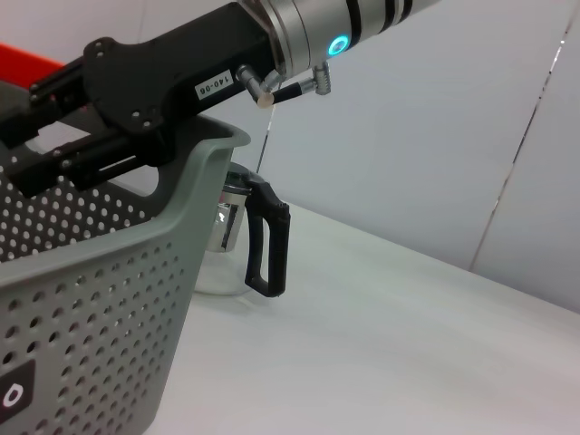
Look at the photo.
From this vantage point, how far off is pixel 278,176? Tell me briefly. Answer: Somewhere near 95.4 cm.
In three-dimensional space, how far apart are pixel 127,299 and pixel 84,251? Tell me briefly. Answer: Approximately 5.5 cm.
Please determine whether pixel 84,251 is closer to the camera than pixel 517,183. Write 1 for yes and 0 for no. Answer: 1
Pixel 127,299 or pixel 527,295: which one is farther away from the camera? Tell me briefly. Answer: Looks like pixel 527,295.
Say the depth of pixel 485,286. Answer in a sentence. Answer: It's 81.5 cm away.
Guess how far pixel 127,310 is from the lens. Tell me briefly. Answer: 25.4 cm.
